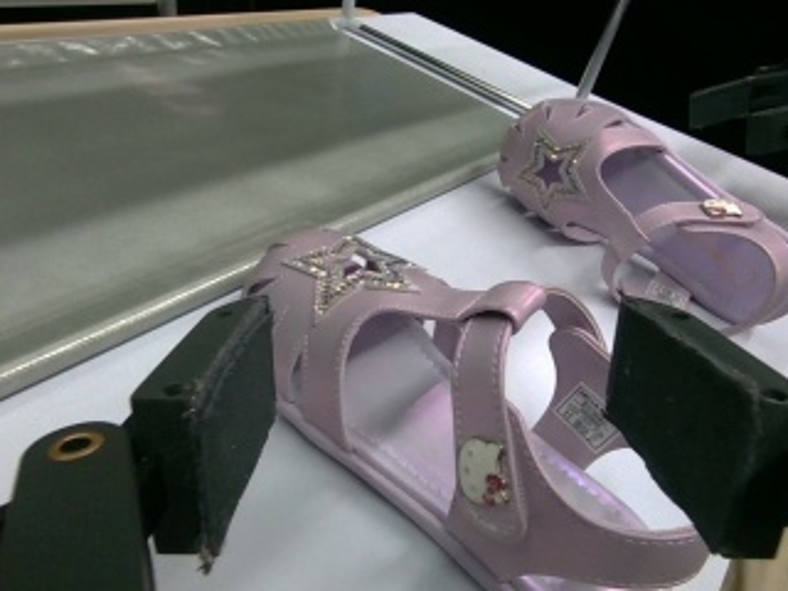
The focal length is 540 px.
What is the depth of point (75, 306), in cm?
20.3
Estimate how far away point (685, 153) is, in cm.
45.8
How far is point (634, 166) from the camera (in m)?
0.29
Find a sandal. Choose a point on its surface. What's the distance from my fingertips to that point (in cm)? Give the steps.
Where the fingertips would meet: pixel (442, 331), depth ≈ 11.4 cm
Sandal: pixel (390, 387), depth ≈ 19.6 cm
Ahead = object depth − fingertip depth = 19.6 − 11.4 = 8.2 cm
Right of the fingertips ≈ -1.2 cm
Down from the fingertips ≈ 2.6 cm
Straight-line distance = √(ahead² + right² + down²) = √(8.2² + (-1.2)² + 2.6²) = 8.7 cm
